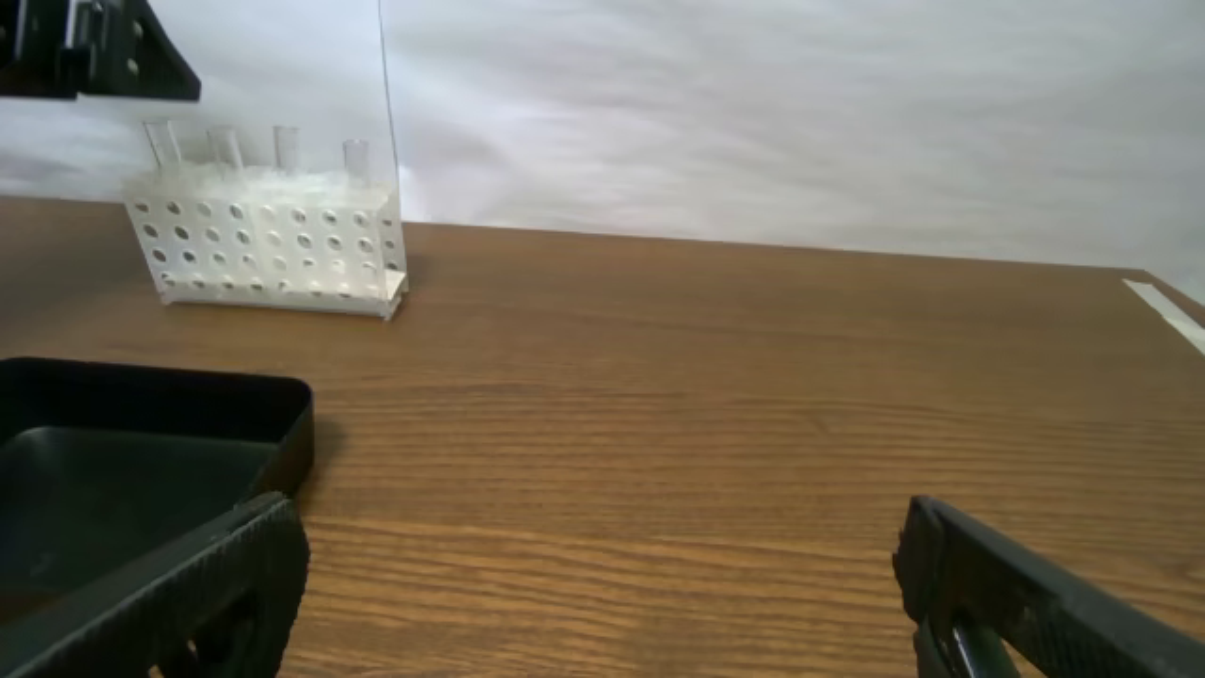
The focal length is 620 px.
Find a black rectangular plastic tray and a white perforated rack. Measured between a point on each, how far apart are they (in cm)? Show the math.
Black rectangular plastic tray: pixel (140, 445), depth ≈ 33.2 cm
White perforated rack: pixel (260, 236), depth ≈ 43.3 cm
Offset in the image plane ≈ 13.2 cm
Depth offset = 43.3 − 33.2 = 10.1 cm
Distance = √(offset in the image plane² + depth offset²) = √(13.2² + 10.1²) = 16.6 cm
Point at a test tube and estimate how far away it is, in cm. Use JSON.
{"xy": [287, 134], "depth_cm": 57.3}
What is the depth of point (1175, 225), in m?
0.605
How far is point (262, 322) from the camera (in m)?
0.450
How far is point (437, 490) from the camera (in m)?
0.324
